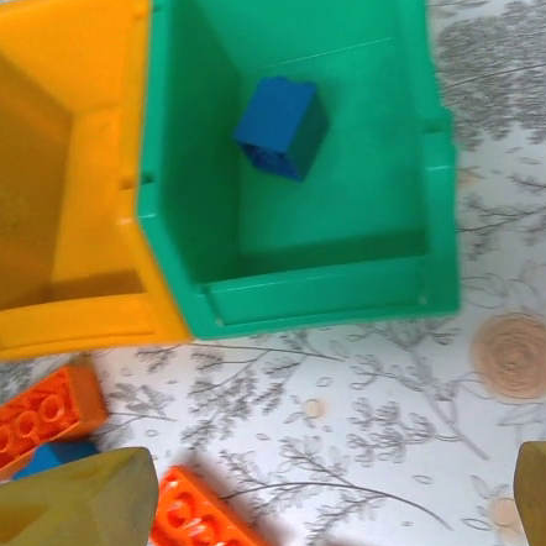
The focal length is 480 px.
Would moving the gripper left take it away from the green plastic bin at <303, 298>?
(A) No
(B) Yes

A

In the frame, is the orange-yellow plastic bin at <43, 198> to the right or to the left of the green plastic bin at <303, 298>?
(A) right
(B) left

B

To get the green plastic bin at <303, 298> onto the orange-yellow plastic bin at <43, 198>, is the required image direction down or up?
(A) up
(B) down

A

